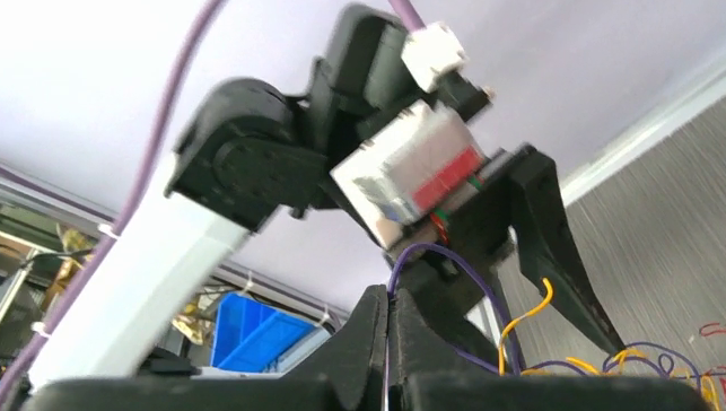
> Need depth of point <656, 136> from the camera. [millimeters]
Around 545 mm.
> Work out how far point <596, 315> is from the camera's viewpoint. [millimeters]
Around 242 mm.
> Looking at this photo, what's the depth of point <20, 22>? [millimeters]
Around 518 mm.
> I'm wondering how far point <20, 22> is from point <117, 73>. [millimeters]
Around 92 mm.
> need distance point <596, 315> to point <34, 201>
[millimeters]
Around 655 mm.
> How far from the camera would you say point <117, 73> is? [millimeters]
Around 559 mm.
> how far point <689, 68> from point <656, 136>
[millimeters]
Around 109 mm.
